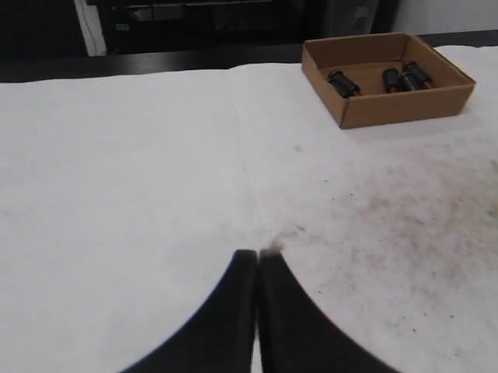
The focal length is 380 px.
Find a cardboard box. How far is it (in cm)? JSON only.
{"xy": [363, 56], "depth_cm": 54.6}
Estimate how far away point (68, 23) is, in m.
1.216
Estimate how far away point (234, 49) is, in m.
0.584
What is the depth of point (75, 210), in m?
0.331
